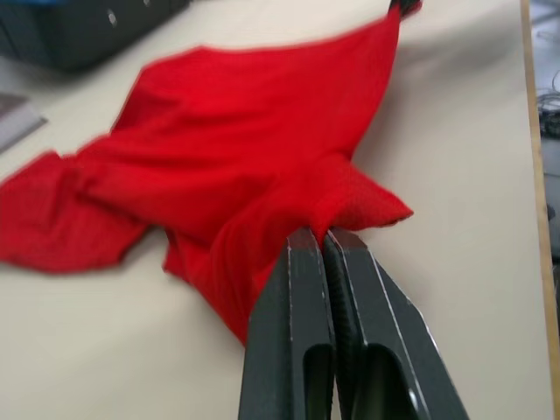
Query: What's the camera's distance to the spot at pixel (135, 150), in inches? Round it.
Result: 10 in
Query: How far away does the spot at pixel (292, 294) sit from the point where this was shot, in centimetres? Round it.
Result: 6 cm
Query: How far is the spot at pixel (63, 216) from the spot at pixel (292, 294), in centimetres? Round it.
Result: 24 cm
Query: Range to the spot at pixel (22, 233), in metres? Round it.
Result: 0.23 m
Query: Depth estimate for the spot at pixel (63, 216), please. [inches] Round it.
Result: 10 in
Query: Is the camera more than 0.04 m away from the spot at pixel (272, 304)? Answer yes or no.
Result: Yes
